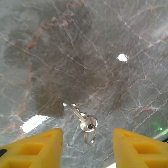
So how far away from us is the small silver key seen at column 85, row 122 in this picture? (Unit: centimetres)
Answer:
10.9 cm.
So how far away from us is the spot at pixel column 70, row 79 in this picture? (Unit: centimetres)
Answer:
9.4 cm.
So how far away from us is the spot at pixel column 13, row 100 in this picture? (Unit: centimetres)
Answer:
9.5 cm.
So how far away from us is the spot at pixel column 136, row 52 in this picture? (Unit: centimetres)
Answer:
9.1 cm.
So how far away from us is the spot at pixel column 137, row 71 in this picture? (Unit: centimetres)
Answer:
9.7 cm.
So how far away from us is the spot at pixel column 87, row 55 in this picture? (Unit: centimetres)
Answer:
8.8 cm.
